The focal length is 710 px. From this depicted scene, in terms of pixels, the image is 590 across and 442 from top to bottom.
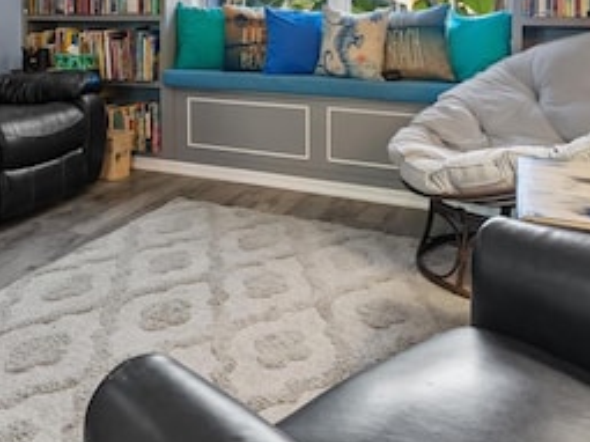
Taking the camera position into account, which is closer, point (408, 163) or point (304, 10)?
point (408, 163)

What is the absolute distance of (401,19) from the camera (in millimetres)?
3753

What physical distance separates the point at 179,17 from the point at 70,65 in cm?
72

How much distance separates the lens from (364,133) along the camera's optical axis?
3.77m

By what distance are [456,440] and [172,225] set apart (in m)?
2.39

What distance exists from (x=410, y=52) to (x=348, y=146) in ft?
1.91

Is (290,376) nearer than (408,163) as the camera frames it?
Yes

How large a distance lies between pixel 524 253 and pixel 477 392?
275 mm

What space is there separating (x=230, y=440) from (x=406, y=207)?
316cm

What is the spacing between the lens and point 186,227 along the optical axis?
3212mm

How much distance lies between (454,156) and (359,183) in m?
1.22

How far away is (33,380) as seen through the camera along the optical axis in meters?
1.90

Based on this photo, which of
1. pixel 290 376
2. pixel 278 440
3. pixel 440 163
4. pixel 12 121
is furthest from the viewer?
pixel 12 121

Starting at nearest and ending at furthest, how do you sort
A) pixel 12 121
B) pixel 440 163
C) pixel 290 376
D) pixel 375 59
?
pixel 290 376, pixel 440 163, pixel 12 121, pixel 375 59

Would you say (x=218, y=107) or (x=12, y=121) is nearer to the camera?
(x=12, y=121)

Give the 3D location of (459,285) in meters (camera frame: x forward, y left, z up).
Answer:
(2.68, -0.55, -0.21)

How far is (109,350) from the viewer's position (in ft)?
6.81

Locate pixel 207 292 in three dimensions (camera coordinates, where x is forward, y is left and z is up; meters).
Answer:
(2.53, 0.32, -0.24)

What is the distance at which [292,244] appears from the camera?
3.09m

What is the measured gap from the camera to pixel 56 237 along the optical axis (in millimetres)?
3019

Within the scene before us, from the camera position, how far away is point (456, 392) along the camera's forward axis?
1085 millimetres

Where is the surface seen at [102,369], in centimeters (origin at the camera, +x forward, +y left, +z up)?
(198, 53, -40)

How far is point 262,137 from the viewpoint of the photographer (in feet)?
13.2
